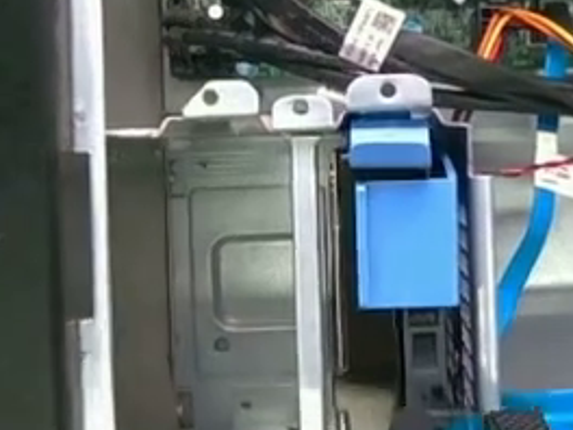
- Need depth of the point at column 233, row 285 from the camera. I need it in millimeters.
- Looks like 336 mm.
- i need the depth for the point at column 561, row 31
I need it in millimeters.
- The camera is 263 mm from the point at column 561, row 31.
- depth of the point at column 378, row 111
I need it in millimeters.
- 175 mm, roughly.
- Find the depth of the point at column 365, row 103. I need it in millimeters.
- 173 mm, roughly.
